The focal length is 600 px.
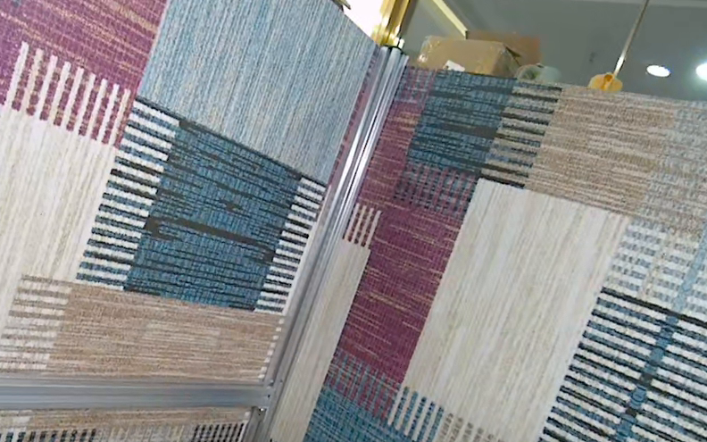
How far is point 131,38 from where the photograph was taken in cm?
64.5

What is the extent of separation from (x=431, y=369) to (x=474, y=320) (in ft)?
0.299

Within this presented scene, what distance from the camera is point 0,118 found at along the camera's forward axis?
0.557m

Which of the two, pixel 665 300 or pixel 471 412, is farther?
pixel 471 412

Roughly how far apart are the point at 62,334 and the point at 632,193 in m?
0.703

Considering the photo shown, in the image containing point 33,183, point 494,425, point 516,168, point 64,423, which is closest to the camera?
point 33,183

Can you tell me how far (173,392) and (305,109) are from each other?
42.9 centimetres

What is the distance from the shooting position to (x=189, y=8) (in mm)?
694

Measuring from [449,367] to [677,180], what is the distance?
34.5cm

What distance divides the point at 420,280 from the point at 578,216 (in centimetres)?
22.5

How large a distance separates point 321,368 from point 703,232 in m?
0.545

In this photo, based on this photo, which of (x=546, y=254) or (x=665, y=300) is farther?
(x=546, y=254)

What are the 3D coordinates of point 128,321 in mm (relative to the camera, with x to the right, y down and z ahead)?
(-298, 125, 747)

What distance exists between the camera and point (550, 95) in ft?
2.820

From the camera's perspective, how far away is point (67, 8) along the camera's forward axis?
0.582 m

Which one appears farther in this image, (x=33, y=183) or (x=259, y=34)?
(x=259, y=34)

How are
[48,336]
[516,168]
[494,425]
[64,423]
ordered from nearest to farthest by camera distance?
[48,336] → [64,423] → [494,425] → [516,168]

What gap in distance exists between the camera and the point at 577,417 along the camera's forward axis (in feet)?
2.482

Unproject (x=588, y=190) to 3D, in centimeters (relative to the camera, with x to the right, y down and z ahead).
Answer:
(28.4, -2.9, 80.6)

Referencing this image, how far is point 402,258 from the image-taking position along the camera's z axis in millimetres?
932

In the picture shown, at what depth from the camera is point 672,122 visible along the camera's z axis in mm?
772

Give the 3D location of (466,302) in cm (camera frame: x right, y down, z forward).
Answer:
(15.0, 11.1, 86.3)

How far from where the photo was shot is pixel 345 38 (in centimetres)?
92.3
